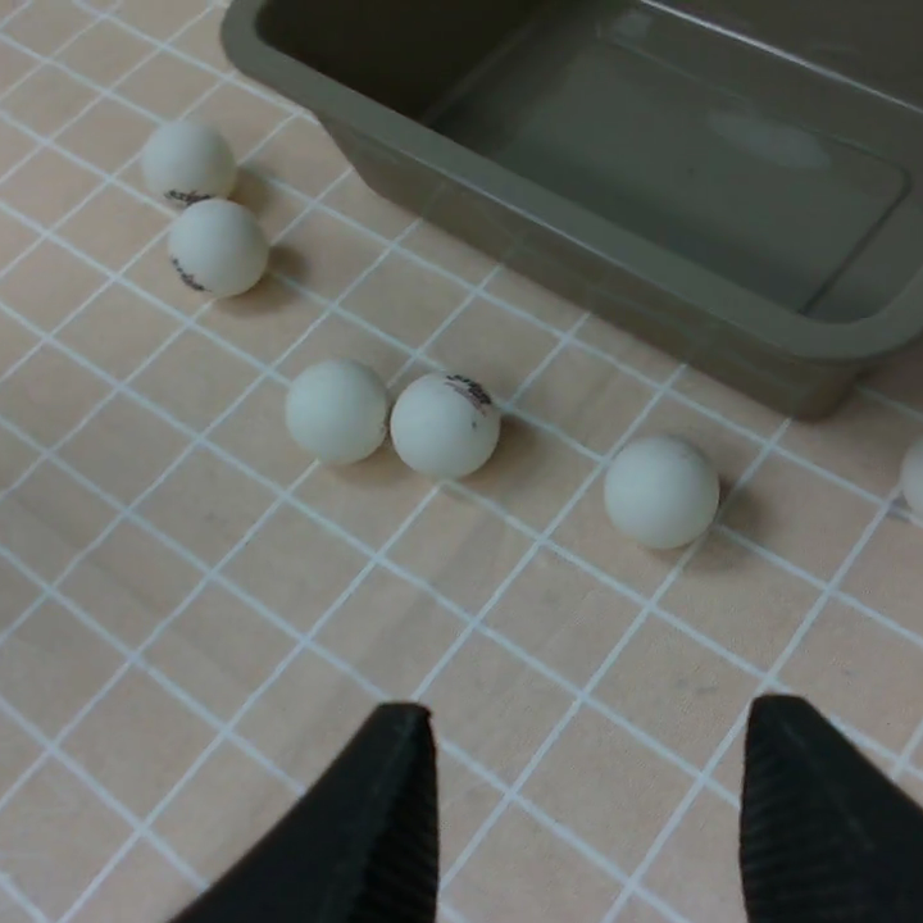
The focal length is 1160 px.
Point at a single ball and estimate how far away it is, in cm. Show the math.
Location: (660, 492)
Edge pixels: (618, 454), (706, 530)
Span in pixels = √((706 − 618)² + (530 − 454)²) = 116 px
True span ≈ 4.0 cm
Distance from the camera = focal length × true span / span in pixels = 1160 × 4.0 / 116 = 40.0 cm
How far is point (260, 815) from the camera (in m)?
0.387
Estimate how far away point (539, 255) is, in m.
0.450
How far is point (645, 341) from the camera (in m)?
0.466
